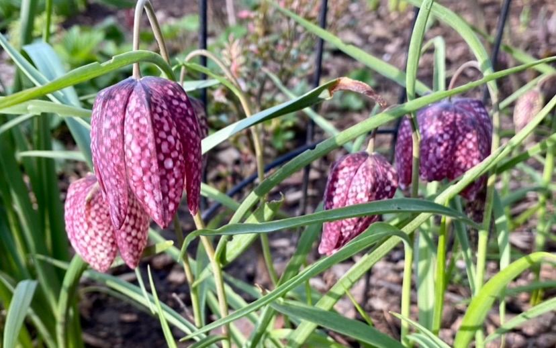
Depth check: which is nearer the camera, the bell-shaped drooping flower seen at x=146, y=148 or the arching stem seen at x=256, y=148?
The bell-shaped drooping flower.
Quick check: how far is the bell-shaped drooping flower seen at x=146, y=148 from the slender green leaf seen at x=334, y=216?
55 mm.
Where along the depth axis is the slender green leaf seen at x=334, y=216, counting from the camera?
260 mm.
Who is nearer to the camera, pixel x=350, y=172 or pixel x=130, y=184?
Pixel x=130, y=184.
